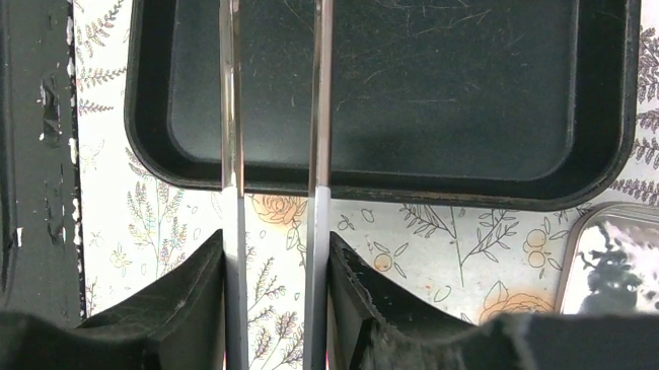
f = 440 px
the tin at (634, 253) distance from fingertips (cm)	18.5
